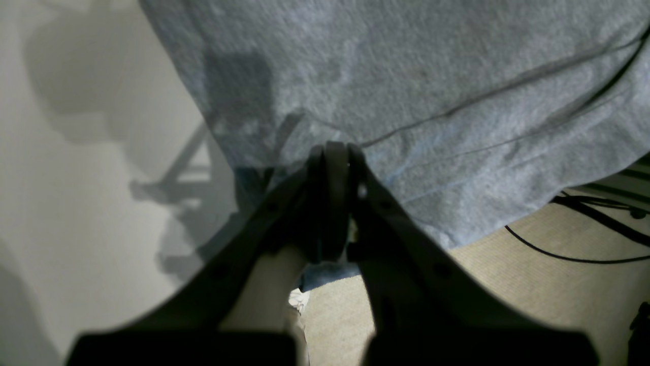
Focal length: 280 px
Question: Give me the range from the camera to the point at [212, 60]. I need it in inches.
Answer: 7.2 inches

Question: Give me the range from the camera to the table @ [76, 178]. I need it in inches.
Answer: 7.7 inches

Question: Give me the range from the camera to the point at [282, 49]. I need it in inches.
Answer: 7.2 inches

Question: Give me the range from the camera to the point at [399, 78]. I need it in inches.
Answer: 7.6 inches

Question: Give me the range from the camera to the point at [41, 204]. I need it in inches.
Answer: 7.8 inches

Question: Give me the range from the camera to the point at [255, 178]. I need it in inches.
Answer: 7.8 inches

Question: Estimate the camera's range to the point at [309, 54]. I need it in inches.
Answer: 7.3 inches

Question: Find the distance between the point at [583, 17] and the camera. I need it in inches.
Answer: 8.3 inches

